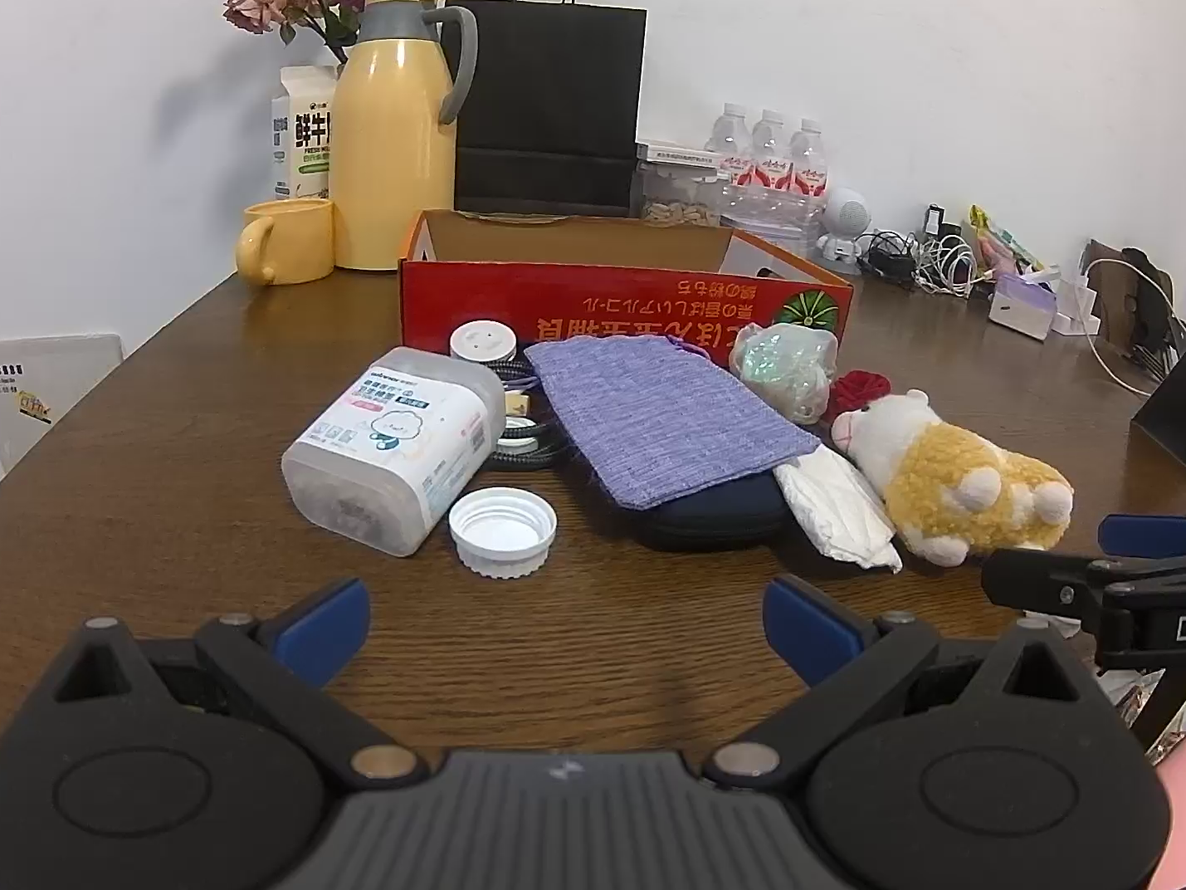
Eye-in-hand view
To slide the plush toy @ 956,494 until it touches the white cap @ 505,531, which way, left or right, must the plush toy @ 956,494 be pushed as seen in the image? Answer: left
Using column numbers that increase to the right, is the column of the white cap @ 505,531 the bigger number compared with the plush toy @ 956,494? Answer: no
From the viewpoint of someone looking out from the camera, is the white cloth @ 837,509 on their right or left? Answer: right
